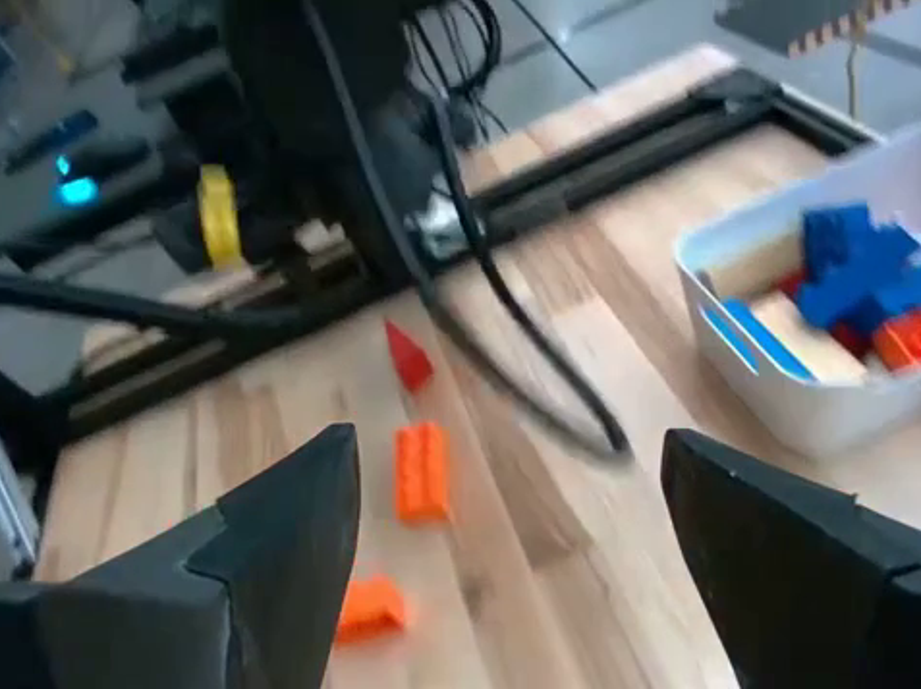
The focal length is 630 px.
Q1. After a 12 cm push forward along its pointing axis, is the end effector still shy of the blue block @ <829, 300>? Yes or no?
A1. Yes.

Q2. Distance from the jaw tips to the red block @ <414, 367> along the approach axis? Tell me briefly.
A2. The red block @ <414, 367>: 35.9 cm.

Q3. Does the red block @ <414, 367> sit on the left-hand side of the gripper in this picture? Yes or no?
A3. Yes.

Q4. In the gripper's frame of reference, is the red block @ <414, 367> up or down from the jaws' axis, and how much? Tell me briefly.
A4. You'd move 13.3 cm down.

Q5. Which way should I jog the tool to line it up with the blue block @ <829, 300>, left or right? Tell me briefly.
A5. I'd say right.

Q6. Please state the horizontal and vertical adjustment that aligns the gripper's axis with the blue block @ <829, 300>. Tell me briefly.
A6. It's 20.1 cm right and 4.5 cm down.

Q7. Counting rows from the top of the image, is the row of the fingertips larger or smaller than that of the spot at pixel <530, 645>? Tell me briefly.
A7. The row number is smaller for the fingertips.

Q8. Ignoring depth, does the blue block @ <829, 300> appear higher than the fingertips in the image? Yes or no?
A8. Yes.

